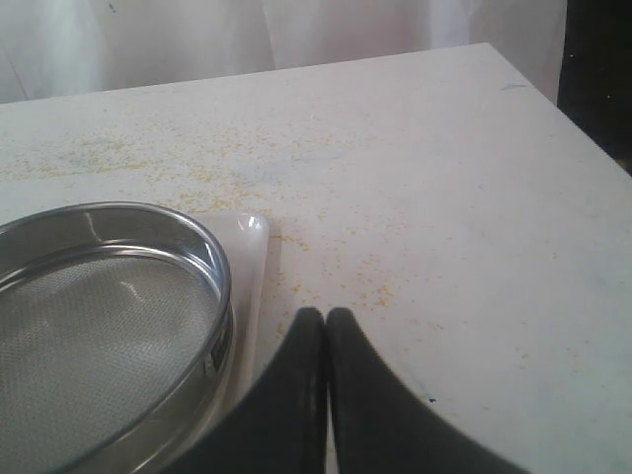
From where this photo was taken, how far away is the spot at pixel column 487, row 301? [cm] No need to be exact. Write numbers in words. Thirty-two centimetres.
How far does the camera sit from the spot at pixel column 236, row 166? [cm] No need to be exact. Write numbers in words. Forty-nine centimetres.
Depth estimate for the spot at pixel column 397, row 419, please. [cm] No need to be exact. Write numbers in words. Seven centimetres.
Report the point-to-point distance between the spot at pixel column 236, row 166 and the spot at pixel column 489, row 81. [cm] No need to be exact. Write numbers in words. Thirty-two centimetres.
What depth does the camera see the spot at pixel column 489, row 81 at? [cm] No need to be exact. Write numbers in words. Fifty-eight centimetres.
